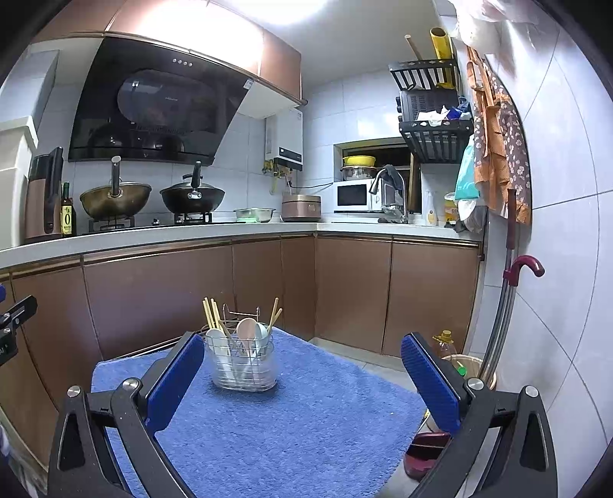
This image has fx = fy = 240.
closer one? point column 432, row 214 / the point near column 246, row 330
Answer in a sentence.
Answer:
The point near column 246, row 330 is the nearer one.
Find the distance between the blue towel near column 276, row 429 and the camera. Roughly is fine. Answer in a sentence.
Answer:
It's about 13 inches away.
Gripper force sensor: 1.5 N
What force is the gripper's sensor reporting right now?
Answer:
The gripper force sensor reads 1.5 N.
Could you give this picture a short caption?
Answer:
A robot gripper's view of a home kitchen
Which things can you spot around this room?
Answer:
I can see two pans on a stove, a black range hood, a microwave, brown cabinets, a wire utensil basket, hanging aprons and an umbrella-like handle.
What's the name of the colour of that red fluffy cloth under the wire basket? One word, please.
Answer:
Blue
